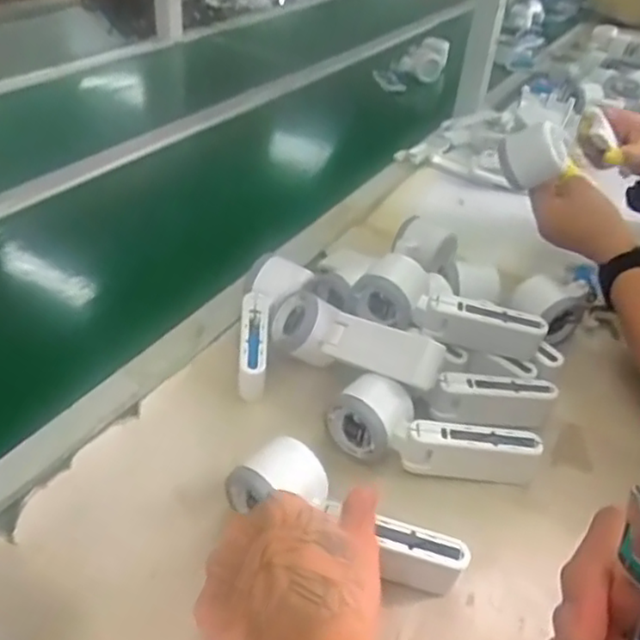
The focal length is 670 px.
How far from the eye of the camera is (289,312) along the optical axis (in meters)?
0.593

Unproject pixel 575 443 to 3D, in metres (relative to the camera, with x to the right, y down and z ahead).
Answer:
(0.217, 0.104, 0.563)

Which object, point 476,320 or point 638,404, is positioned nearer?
point 476,320

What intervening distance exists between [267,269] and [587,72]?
0.942m

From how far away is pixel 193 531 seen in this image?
459mm

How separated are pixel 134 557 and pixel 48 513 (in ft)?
0.229

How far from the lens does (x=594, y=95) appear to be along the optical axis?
1.149 m

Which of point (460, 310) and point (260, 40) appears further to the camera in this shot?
point (260, 40)

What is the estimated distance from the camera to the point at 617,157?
724 millimetres

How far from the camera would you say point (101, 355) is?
1525mm

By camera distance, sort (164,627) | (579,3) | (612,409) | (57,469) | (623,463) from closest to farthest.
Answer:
(164,627)
(57,469)
(623,463)
(612,409)
(579,3)

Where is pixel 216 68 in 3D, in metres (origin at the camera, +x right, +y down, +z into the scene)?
(-0.234, -0.567, 1.500)

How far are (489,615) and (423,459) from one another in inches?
4.56

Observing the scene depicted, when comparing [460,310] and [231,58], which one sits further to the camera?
[231,58]

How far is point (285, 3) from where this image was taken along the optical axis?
1.740 m

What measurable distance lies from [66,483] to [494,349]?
360mm

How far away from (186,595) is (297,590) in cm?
12.9

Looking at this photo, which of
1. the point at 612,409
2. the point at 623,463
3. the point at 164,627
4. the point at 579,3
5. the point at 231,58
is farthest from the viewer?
the point at 579,3

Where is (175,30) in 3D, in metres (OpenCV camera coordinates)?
(-0.300, -0.600, 1.379)

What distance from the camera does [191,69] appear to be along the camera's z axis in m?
1.497

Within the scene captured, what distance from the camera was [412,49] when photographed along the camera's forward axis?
4.402 feet

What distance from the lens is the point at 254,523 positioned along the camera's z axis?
0.362 m

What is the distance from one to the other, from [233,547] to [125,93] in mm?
1636
